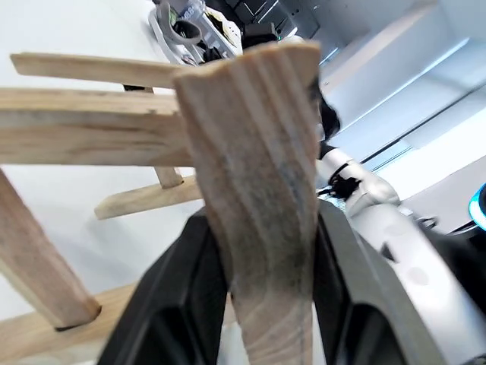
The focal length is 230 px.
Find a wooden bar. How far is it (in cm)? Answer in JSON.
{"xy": [250, 129], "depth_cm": 6.1}
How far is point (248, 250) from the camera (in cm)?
7.0
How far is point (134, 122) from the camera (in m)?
0.070
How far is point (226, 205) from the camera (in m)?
0.065
